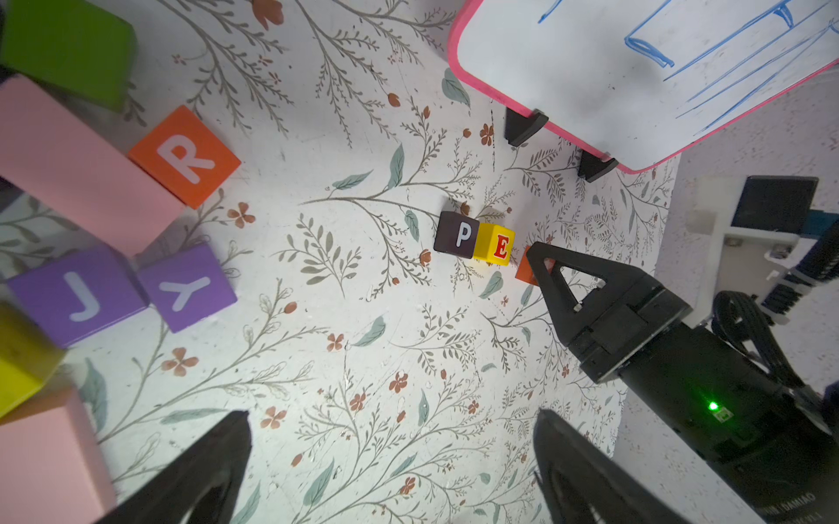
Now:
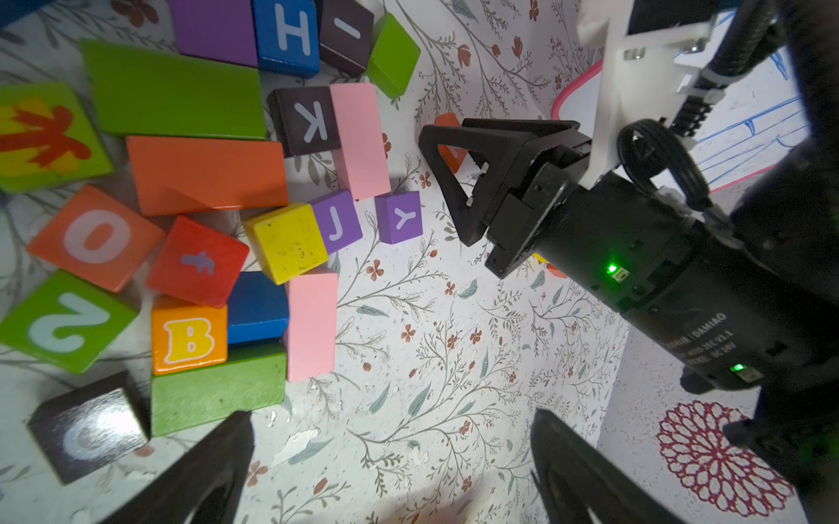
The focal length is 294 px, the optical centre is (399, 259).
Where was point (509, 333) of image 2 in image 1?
[458, 363]
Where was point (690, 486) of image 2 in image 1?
hidden
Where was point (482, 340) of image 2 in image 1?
[411, 383]
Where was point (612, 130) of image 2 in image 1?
moved
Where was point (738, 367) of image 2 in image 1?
out of view
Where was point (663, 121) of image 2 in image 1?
moved
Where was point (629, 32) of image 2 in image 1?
moved
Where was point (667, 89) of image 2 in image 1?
moved
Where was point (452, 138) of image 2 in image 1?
moved
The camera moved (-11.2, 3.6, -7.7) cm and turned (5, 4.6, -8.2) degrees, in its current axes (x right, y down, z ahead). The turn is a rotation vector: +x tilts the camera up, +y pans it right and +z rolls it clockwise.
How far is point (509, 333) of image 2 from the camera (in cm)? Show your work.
In image 1: (458, 363)
Lens distortion: small
With the camera's turn undone = (458, 363) rotated by (-5, -4.6, 8.2) degrees = (418, 397)
Shift in x = 418 - 509 = -91 px
Pixels from centre = 418 - 399 = 19 px
Depth = (focal length * move right - pixels from centre * move ahead) / shift = (294 * (-11.2) - 19 * (-7.7)) / (-91) = (-3292.8 - (-146.3)) / (-91) = -3146.5 / (-91) = 34.6 cm
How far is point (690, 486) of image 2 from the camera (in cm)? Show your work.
In image 1: hidden, so can't triangulate
Depth by eye: about 61.5 cm
